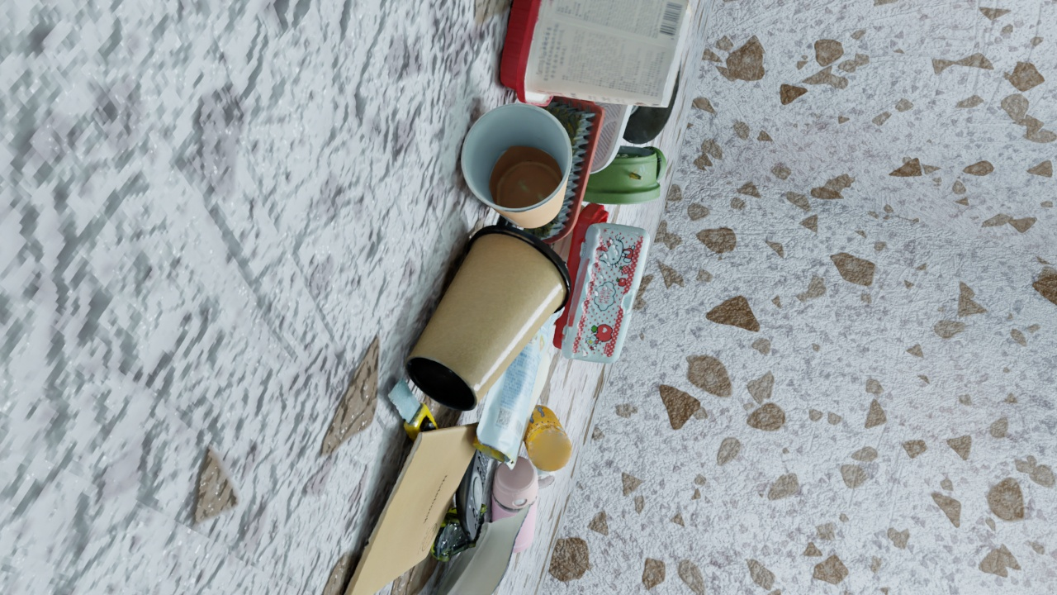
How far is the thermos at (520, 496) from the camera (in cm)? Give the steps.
Opposite edges: (537, 472), (512, 552)
True span parallel to the image plane ≈ 11.8 cm
Apparent span = √((537 − 512)² + (552 − 472)²) = 84 px
Focal length ≈ 760 px
Depth = focal length × true span / apparent span = 760 × 11.8 / 84 = 106.8 cm
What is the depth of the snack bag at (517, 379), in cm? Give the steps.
Opposite edges: (558, 312), (503, 462)
True span parallel to the image plane ≈ 15.8 cm
Apparent span = √((558 − 503)² + (462 − 312)²) = 160 px
Depth = focal length × true span / apparent span = 760 × 15.8 / 160 = 75.0 cm
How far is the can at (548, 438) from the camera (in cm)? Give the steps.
Opposite edges: (546, 406), (546, 472)
True span parallel to the image plane ≈ 9.1 cm
Apparent span = 472 − 406 = 66 px
Depth = focal length × true span / apparent span = 760 × 9.1 / 66 = 104.8 cm
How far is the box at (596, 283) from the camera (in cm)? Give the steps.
Opposite edges: (602, 206), (569, 358)
True span parallel to the image plane ≈ 20.3 cm
Apparent span = √((602 − 569)² + (358 − 206)²) = 156 px
Depth = focal length × true span / apparent span = 760 × 20.3 / 156 = 98.9 cm
